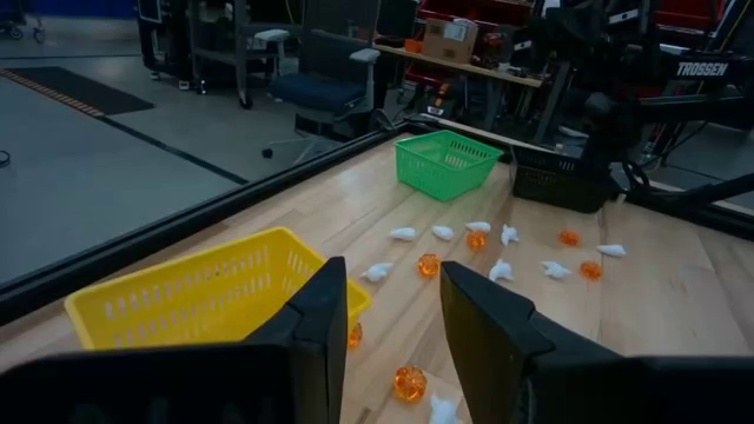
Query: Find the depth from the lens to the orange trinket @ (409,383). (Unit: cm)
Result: 26 cm, roughly.
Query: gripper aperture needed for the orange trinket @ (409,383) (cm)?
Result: I'd put it at 2 cm.
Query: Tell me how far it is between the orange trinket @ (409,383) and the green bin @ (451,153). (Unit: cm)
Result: Roughly 46 cm.
